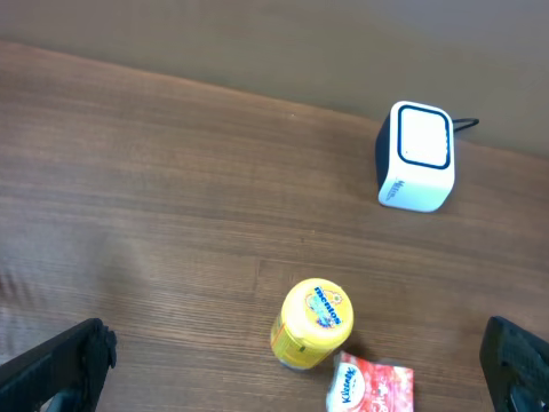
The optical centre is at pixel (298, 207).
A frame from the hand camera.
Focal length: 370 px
Q1. Estimate the offset from the camera to the red-and-white packet in cm, expressed along x right, y down, z forward.
A1. (6.5, 15.8, 32.2)

Q2. Measured from the camera, what are the coordinates of the white box-shaped scanner along x right, y down, z forward? Please use cm.
A2. (14.9, -7.9, 46.8)

